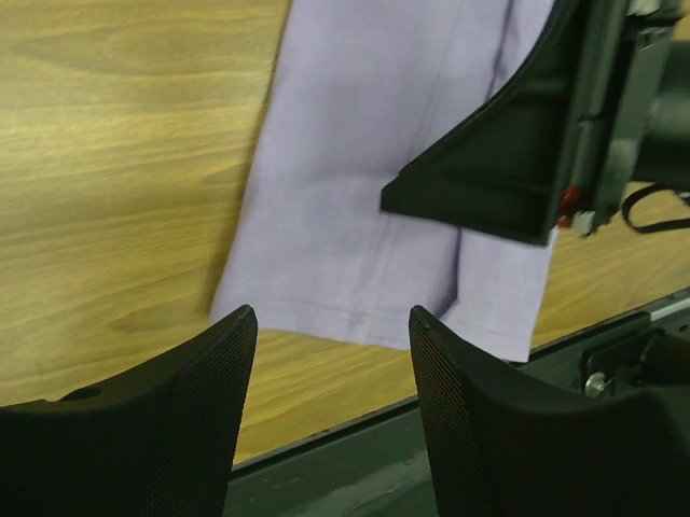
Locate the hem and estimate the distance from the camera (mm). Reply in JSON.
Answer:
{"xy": [313, 323], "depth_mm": 270}

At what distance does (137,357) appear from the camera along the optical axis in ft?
0.760

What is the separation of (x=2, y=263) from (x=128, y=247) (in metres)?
0.054

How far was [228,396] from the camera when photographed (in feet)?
0.376

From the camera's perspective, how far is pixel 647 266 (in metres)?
0.423

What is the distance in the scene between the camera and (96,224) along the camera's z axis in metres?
0.211

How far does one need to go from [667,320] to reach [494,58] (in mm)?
359

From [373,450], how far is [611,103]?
0.886 ft

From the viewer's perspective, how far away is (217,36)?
0.218 metres

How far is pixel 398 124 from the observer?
0.881 feet

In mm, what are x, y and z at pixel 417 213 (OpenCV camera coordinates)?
(33, -24, 202)

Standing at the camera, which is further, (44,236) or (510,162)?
(44,236)

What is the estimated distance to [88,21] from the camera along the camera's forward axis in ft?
0.635

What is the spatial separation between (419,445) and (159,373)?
29.4 centimetres

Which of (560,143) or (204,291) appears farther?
(204,291)

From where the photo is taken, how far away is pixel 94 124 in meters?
0.202

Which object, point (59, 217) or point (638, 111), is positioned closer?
point (638, 111)

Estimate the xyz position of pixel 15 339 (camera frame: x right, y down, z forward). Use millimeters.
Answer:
(-164, 38, 206)
